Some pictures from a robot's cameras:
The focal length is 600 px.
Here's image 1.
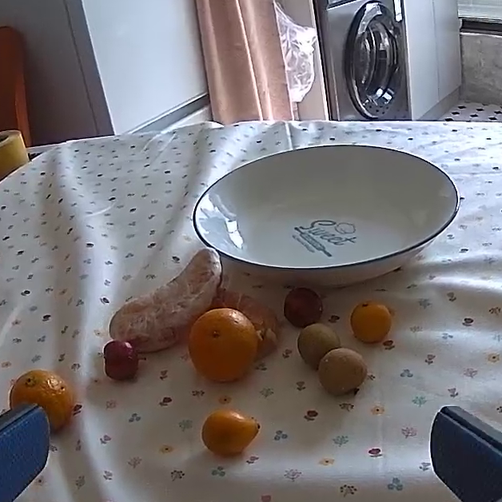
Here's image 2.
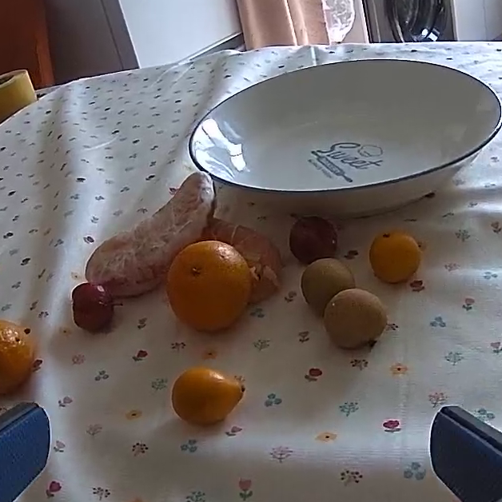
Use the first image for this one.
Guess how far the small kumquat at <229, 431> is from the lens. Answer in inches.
The small kumquat at <229, 431> appears at a camera distance of 12.1 inches.
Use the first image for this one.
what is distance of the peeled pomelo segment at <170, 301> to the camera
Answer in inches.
Relative to the camera, the peeled pomelo segment at <170, 301> sits at a depth of 15.6 inches.
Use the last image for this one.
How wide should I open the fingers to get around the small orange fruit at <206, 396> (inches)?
The small orange fruit at <206, 396> measures 1.1 inches across.
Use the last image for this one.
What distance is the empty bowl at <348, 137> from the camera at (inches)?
The empty bowl at <348, 137> has a depth from the camera of 16.7 inches.
